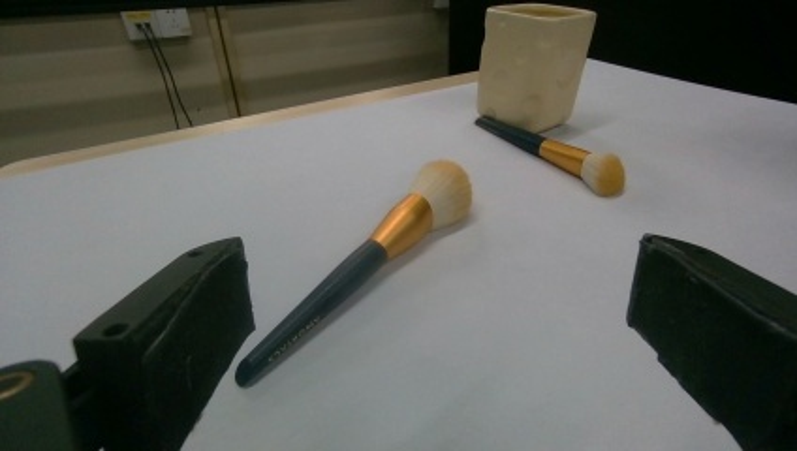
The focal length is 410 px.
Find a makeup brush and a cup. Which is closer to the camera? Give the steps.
Makeup brush: pixel (435, 203), depth ≈ 25.7 cm
Cup: pixel (538, 34), depth ≈ 34.9 cm
Compare the depths: 25.7 < 34.9
Closer: makeup brush
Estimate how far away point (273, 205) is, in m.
0.301
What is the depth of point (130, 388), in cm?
5.7
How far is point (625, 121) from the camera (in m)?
0.444
